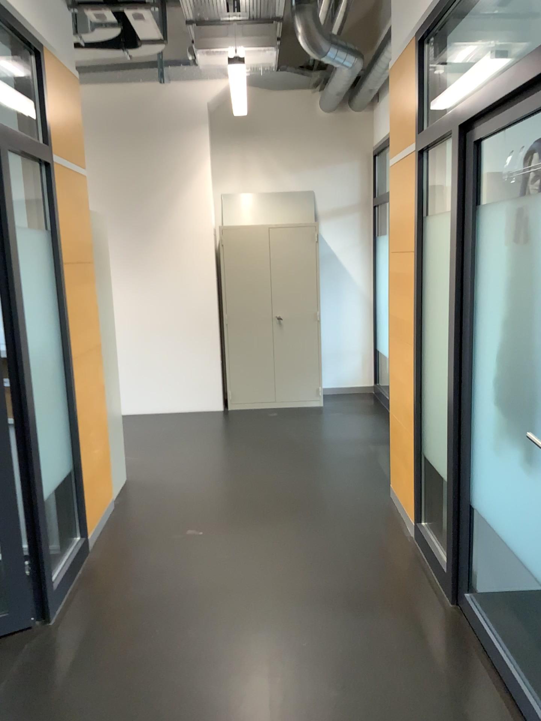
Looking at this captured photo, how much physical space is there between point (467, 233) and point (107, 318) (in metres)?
2.51

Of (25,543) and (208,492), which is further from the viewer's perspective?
(208,492)

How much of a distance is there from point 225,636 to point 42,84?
2711mm

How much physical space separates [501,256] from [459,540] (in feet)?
4.13

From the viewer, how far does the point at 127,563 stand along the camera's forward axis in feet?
10.4

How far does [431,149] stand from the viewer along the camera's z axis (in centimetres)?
295

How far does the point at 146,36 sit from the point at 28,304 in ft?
7.62

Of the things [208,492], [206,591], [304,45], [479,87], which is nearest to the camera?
[479,87]

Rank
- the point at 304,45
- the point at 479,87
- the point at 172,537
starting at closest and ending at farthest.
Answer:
the point at 479,87 < the point at 172,537 < the point at 304,45

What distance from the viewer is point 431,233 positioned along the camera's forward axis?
2990mm

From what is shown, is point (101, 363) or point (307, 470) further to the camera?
point (307, 470)

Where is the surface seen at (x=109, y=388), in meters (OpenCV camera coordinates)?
(-1.06, 0.24, 4.01)

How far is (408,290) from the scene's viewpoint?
3199 mm

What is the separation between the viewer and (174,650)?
2445mm

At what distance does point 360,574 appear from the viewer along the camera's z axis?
2980 mm

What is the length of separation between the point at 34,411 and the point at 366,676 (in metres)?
1.72

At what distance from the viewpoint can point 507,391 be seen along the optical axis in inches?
84.8

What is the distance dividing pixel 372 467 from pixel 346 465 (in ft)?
0.65

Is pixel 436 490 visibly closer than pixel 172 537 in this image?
Yes

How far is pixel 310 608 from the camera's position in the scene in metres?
2.70

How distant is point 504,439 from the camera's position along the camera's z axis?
7.19 feet

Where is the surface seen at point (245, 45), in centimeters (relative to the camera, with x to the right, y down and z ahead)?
(-18, -224, 439)

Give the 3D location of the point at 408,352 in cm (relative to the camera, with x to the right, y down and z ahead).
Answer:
(76, 0, 329)
